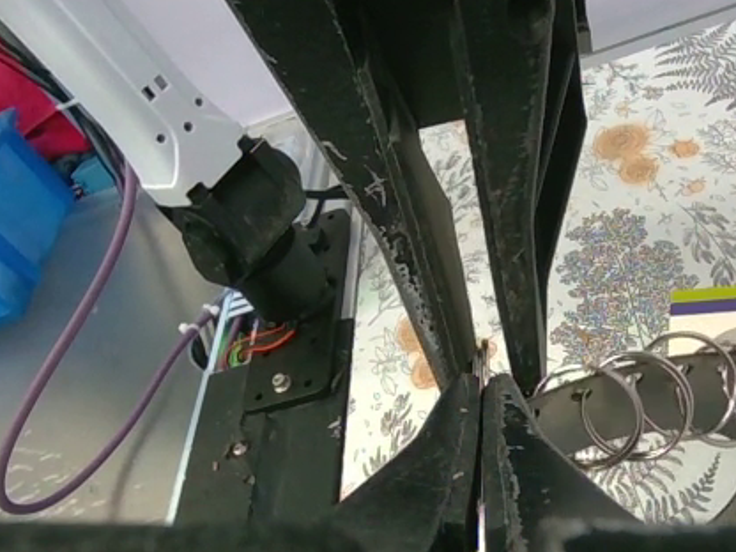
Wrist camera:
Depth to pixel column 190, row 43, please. Around 0.824 meters
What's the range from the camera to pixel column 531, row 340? Around 0.156 meters
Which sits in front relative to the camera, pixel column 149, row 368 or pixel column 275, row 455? Pixel column 275, row 455
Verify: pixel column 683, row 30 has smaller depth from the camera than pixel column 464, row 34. No
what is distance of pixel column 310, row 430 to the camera Around 0.535 meters
